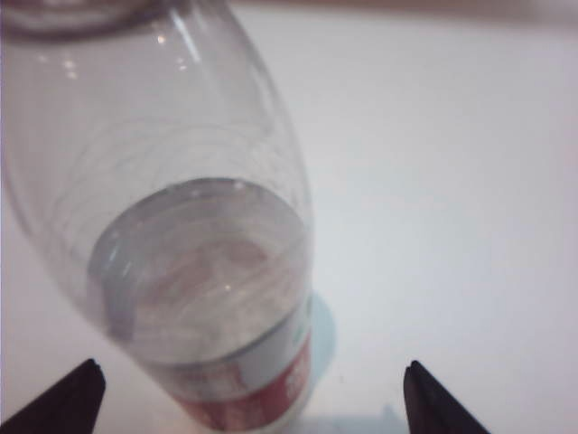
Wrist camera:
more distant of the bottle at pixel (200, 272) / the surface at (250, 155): The surface at (250, 155).
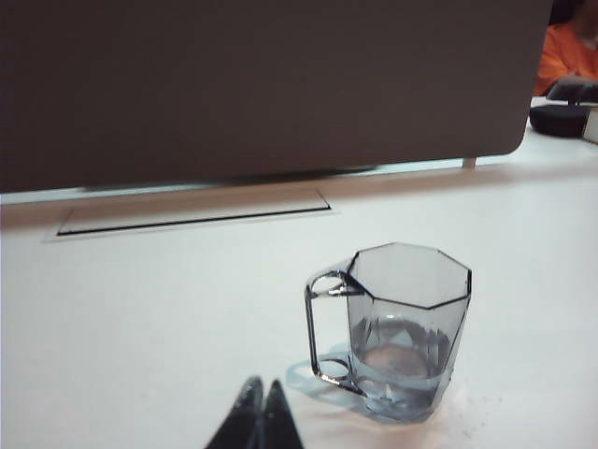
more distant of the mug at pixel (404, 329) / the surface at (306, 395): The surface at (306, 395).
